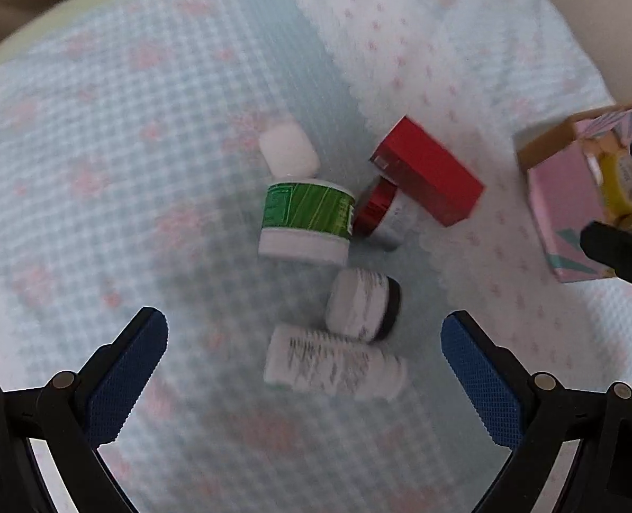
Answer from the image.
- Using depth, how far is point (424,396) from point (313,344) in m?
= 0.121
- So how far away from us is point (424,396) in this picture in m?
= 0.262
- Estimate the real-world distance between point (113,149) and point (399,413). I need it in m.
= 0.357
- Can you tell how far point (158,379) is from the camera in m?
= 0.235
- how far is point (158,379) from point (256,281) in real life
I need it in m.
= 0.121
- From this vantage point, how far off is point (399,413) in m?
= 0.257
